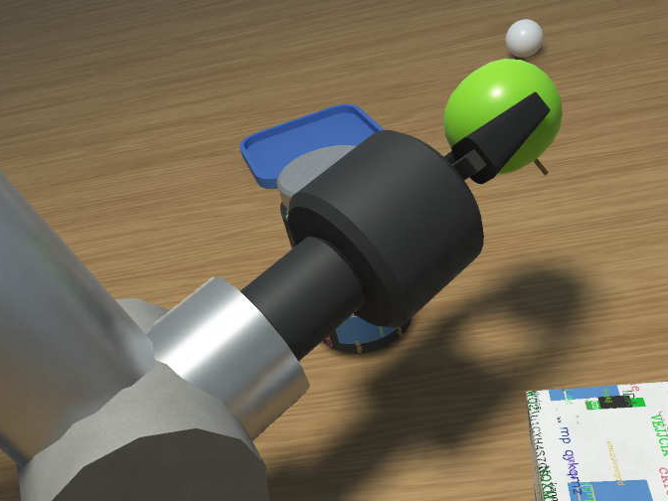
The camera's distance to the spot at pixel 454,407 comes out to 409 millimetres.
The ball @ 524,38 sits 791 millimetres from the camera.
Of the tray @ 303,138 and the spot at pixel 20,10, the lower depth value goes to the tray @ 303,138.
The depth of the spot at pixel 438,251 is 301 millimetres.
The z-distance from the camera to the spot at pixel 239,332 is 272 millimetres.
